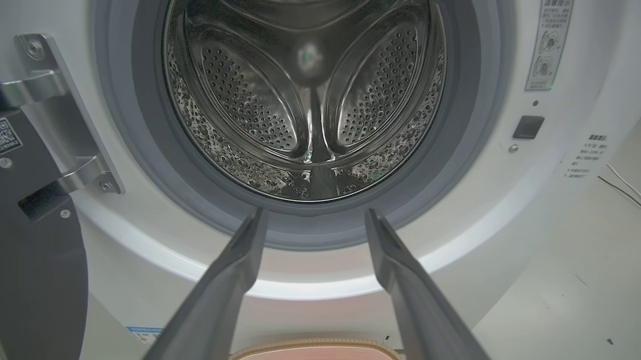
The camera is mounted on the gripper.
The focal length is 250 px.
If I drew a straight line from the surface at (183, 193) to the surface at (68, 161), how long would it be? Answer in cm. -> The estimated distance from the surface at (68, 161) to the surface at (183, 193) is 9.5 cm.
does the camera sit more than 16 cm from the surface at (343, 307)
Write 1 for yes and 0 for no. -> 1
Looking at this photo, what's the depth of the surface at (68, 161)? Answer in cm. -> The distance from the camera to the surface at (68, 161) is 20.1 cm.
